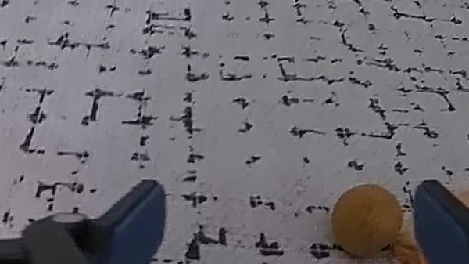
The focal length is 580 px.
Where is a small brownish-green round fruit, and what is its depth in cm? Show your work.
Location: (366, 214)
Edges: (366, 184), (366, 256)
Apparent span = 256 − 184 = 72 px
Physical span ≈ 2.6 cm
Depth = focal length × physical span / apparent span = 580 × 2.6 / 72 = 20.9 cm
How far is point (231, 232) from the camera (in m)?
0.198
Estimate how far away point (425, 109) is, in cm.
28.6
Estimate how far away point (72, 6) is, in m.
0.306
